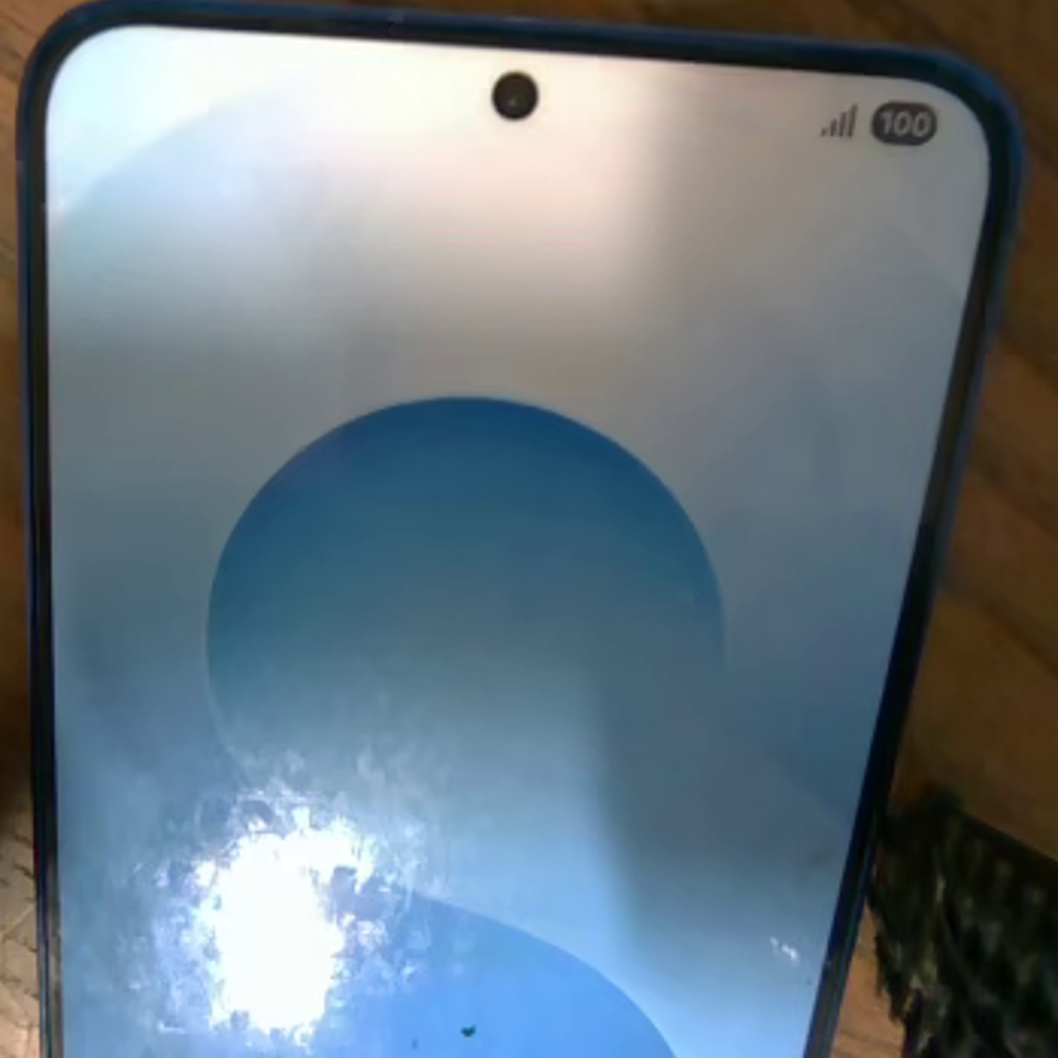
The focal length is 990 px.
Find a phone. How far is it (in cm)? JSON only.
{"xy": [507, 295], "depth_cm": 7.8}
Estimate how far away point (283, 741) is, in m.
0.088
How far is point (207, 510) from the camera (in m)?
0.083
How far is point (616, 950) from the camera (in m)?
0.092
